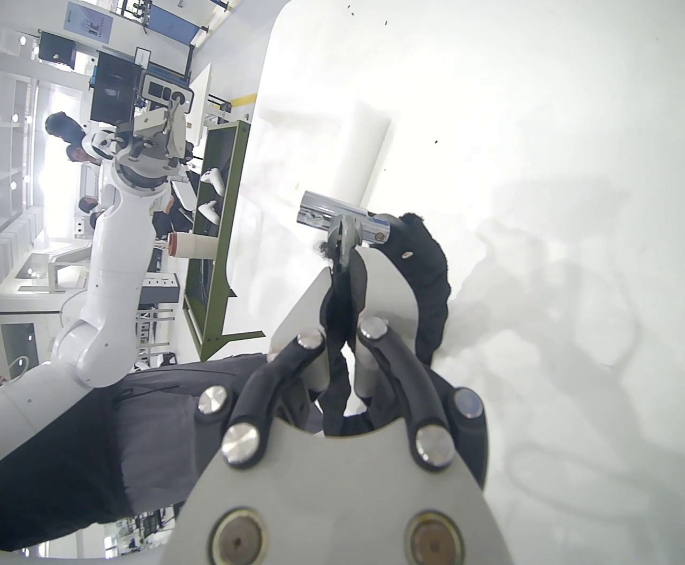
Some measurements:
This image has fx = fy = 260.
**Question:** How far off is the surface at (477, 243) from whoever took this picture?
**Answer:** 8.0 in

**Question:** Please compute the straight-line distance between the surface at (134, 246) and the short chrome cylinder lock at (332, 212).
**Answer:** 17.6 in

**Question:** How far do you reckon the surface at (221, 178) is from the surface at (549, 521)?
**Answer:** 39.0 in

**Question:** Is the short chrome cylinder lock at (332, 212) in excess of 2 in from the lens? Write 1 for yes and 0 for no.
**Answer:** 1

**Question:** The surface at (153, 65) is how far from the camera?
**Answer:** 175.2 in

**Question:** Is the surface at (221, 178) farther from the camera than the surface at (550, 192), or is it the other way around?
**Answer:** the surface at (221, 178)

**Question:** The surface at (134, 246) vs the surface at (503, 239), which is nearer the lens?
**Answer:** the surface at (503, 239)

